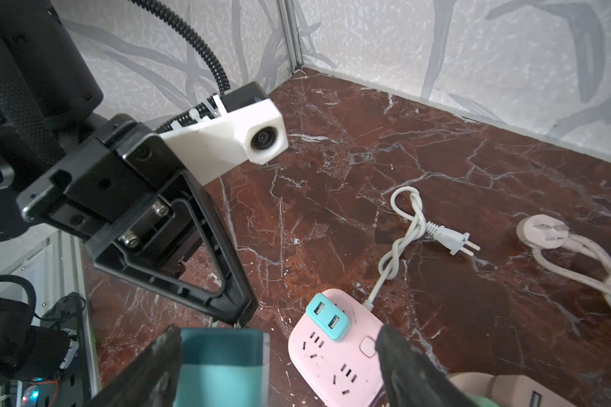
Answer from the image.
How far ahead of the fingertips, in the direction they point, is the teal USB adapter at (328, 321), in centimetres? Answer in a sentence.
Only counting the approach direction, the teal USB adapter at (328, 321) is forward of the fingertip plane by 9.3 cm.

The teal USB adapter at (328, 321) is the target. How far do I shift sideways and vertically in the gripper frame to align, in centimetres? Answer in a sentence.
Aligning the claw with the teal USB adapter at (328, 321) in the gripper frame takes 5.3 cm right and 11.1 cm down.

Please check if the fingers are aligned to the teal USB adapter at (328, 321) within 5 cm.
no

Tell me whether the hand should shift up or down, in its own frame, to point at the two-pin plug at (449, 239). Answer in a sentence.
In the gripper's frame, pointing straight at the two-pin plug at (449, 239) requires the gripper to move down.

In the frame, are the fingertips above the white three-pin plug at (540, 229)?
No.

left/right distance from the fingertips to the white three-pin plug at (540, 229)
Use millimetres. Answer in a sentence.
To be in line with the white three-pin plug at (540, 229), the fingertips should slide 301 mm right.

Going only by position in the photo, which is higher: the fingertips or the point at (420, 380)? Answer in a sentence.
The fingertips are higher in the photo.

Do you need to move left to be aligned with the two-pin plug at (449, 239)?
no

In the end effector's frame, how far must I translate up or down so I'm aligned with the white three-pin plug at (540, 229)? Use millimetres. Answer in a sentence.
The gripper's vertical error to the white three-pin plug at (540, 229), expressed in its own frame, is 51 mm down.

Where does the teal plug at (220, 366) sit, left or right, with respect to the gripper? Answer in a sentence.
To reach the teal plug at (220, 366), the hand has to go left.

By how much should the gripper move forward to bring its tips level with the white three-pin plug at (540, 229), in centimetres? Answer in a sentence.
Depth-wise, along the approach, the white three-pin plug at (540, 229) lies in front of the fingers by 15.5 cm.

